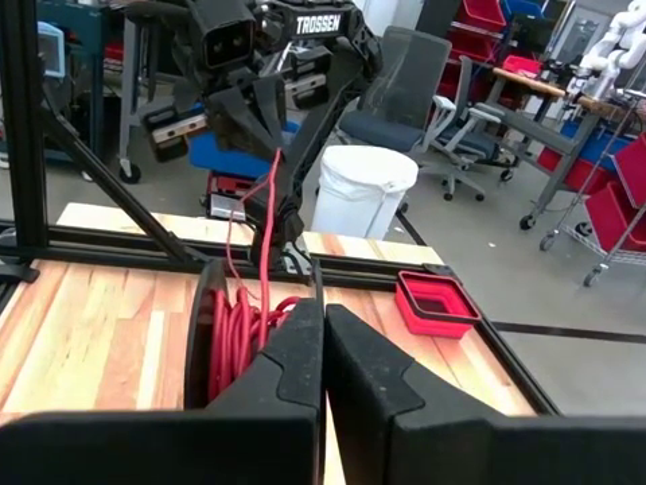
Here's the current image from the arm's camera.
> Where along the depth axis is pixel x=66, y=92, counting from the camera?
Depth: 225.1 centimeters.
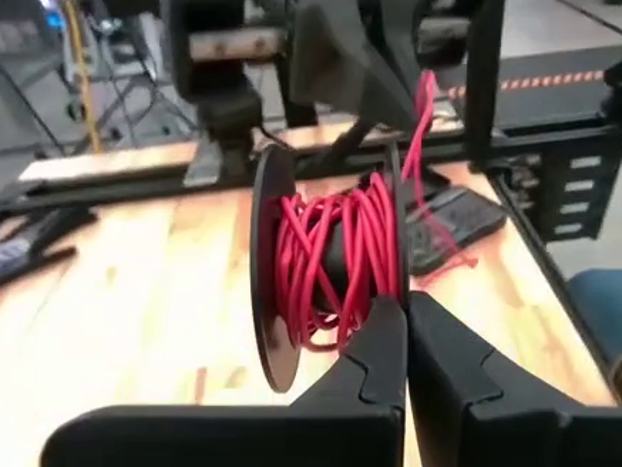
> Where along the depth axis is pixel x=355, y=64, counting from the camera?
Depth: 21.8 centimeters.
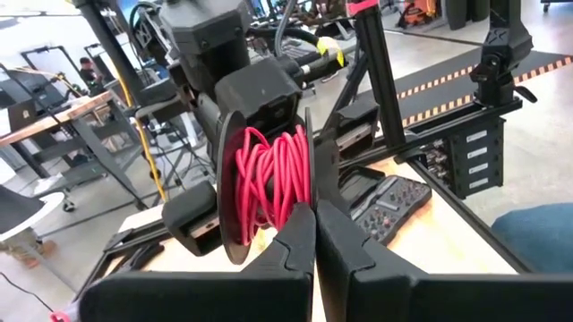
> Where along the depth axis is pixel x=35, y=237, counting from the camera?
Depth: 294.8 centimeters.
